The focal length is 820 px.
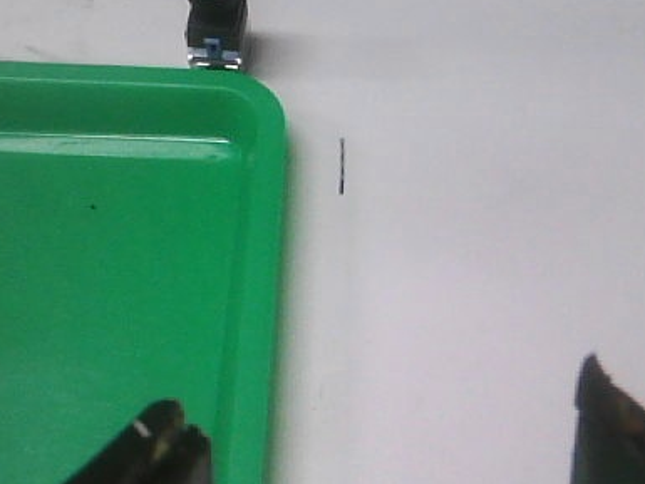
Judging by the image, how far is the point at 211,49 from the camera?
0.449 m

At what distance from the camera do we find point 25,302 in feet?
1.273

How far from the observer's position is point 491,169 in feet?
1.447

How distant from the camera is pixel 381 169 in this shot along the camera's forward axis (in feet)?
1.440

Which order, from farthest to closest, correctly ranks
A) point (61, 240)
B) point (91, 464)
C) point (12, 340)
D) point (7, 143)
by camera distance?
point (7, 143) → point (61, 240) → point (12, 340) → point (91, 464)

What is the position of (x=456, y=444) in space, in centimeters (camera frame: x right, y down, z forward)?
(5.8, 8.8, 35.7)

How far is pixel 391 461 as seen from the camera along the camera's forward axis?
35.2cm

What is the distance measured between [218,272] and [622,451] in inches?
12.54

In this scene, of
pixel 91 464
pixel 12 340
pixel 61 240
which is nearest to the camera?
pixel 91 464

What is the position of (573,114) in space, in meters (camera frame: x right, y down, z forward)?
(0.144, -0.073, 0.465)

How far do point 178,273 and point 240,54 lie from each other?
13.5 cm

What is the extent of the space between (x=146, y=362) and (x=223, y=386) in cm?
3.9

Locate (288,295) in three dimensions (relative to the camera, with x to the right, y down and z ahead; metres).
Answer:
(-0.016, 0.025, 0.394)

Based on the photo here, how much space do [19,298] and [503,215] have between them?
0.239 m

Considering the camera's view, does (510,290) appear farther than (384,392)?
Yes

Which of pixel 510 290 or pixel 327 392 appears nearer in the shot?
pixel 327 392

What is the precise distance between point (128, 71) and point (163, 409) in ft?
1.142

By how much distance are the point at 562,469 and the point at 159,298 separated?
0.196 meters

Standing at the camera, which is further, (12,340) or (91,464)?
(12,340)

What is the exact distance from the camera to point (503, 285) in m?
0.401

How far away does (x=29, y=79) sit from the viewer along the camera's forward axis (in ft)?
1.391

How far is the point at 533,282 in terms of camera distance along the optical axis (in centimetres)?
40.2

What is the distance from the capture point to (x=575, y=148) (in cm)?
45.1
